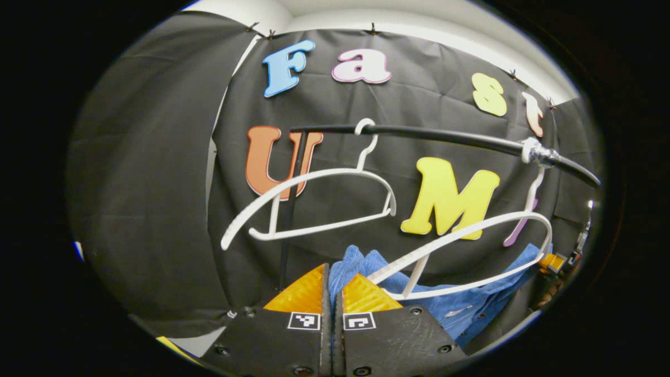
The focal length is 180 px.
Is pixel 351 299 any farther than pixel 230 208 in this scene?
No

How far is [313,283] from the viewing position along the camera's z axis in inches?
4.02

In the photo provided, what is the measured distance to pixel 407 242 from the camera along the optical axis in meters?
0.53

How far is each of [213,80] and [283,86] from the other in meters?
0.33

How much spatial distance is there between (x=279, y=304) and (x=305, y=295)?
18 millimetres

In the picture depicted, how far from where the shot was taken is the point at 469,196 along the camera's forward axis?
0.47 metres

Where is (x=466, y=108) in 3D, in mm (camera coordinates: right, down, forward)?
(489, -333, 465)

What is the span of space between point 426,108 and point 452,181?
295mm

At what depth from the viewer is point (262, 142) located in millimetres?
601

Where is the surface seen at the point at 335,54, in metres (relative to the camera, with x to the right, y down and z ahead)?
(0.004, -0.613, 0.524)

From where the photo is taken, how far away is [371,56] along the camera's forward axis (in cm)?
50.5

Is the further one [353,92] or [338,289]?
[353,92]

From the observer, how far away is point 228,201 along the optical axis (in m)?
0.66

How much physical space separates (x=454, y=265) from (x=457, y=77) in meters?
0.84

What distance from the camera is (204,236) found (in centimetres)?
61.0

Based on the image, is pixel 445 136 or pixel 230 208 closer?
pixel 445 136

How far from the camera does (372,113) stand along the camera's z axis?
54.8 centimetres

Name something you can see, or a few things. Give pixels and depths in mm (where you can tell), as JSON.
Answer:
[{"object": "white hanger", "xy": [469, 250]}, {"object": "rail", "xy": [441, 136], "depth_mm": 172}, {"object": "blue garment", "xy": [368, 265]}]
